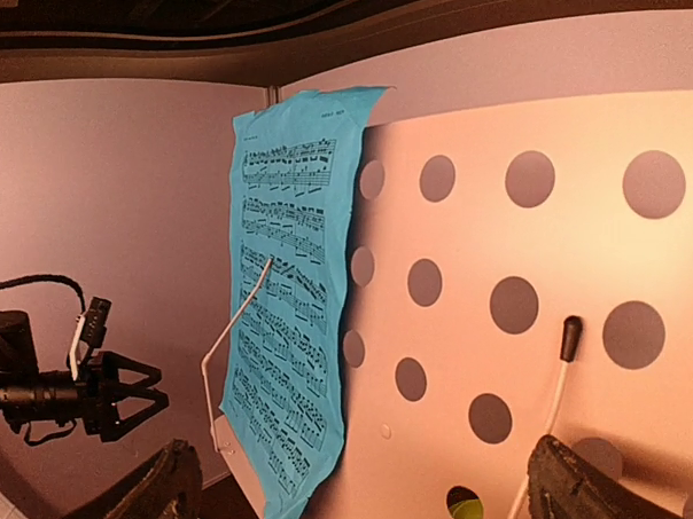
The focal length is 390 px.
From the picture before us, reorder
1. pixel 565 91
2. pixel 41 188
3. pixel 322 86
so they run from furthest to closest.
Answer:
pixel 322 86
pixel 41 188
pixel 565 91

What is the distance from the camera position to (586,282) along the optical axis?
0.320 ft

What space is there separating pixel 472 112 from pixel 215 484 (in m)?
0.976

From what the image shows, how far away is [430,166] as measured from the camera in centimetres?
15.2

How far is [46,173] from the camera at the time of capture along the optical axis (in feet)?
1.825

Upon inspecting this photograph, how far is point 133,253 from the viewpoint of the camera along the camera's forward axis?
2.338ft

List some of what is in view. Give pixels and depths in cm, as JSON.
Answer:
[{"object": "blue sheet", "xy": [288, 297], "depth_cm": 25.1}]

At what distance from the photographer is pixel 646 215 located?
0.270ft

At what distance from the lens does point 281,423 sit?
26.2 cm

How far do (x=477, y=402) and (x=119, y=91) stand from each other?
0.827m

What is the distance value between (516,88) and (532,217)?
1.717ft

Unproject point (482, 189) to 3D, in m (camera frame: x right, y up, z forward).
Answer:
(0.048, 0.025, 0.130)

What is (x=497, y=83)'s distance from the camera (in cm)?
54.4

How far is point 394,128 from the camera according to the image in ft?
0.564

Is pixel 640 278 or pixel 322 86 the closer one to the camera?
pixel 640 278

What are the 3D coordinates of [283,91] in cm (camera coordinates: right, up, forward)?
(-15.7, 41.8, 89.9)

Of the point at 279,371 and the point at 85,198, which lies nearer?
the point at 279,371
